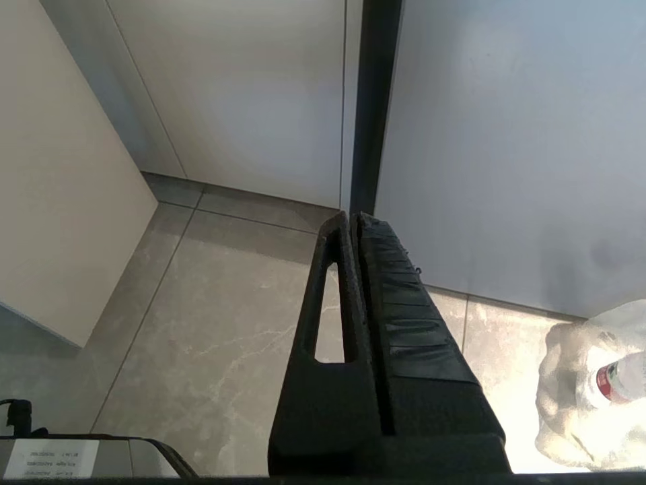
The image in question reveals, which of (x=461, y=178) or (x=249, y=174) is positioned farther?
(x=249, y=174)

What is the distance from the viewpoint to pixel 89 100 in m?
0.625

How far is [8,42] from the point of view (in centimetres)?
48.7

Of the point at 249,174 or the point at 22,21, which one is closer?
the point at 22,21

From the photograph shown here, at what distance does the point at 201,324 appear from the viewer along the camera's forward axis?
31.86 inches

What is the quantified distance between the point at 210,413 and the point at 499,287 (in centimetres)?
54.3

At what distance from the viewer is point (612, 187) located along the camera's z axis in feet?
1.600

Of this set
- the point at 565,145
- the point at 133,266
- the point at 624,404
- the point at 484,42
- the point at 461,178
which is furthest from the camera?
the point at 133,266

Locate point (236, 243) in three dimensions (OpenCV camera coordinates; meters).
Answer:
(-0.178, 0.002, 0.884)

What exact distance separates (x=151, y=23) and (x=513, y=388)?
792 millimetres

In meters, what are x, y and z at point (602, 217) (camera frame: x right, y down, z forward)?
(0.345, -0.031, 0.534)

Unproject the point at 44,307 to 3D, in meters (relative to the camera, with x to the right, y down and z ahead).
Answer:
(-0.405, 0.094, 0.620)

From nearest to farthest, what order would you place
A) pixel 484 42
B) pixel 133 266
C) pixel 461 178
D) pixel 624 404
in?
pixel 484 42 < pixel 461 178 < pixel 624 404 < pixel 133 266

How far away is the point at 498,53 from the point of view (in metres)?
0.385

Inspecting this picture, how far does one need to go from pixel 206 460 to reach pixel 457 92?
25.87 inches

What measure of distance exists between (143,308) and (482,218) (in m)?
0.632

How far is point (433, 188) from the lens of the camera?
568mm

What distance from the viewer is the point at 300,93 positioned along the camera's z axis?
595 millimetres

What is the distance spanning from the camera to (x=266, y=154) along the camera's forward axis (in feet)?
2.404

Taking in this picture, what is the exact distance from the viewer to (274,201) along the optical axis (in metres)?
0.930

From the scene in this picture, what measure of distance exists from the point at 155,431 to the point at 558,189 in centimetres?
71.2

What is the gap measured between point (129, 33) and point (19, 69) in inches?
5.66

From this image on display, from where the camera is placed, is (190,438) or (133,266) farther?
(133,266)
